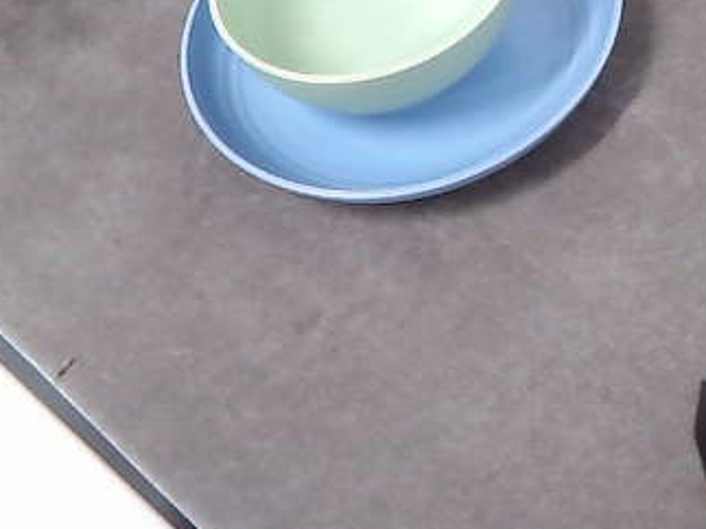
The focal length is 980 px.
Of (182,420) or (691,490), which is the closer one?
(691,490)

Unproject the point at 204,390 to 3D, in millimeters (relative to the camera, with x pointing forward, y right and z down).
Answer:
(391, -58, 49)

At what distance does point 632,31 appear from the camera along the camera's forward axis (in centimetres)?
42.5

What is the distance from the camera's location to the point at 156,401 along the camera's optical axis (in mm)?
394

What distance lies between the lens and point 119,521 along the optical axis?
0.373 meters

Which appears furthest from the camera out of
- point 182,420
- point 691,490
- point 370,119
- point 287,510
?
point 370,119

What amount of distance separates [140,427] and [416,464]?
4.31 inches

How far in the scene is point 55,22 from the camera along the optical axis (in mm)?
513

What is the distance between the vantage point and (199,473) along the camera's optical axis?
0.375 metres

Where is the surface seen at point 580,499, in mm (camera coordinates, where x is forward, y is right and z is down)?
(341, 76, 78)

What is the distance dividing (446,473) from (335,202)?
0.126m

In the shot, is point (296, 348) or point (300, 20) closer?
point (296, 348)

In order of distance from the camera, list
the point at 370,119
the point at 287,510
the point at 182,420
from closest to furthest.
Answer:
the point at 287,510 → the point at 182,420 → the point at 370,119

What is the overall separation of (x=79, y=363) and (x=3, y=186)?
0.110 metres

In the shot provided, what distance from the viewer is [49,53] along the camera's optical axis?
0.503 meters

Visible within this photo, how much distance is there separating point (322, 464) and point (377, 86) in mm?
145

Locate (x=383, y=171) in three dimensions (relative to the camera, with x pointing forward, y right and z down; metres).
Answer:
(0.413, 0.013, -0.039)

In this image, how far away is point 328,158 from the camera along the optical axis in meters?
0.424

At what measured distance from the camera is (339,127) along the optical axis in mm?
431

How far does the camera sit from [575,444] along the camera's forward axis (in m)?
0.349

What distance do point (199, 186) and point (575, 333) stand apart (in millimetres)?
178

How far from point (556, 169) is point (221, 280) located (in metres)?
0.146

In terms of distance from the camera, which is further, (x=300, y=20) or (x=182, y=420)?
(x=300, y=20)
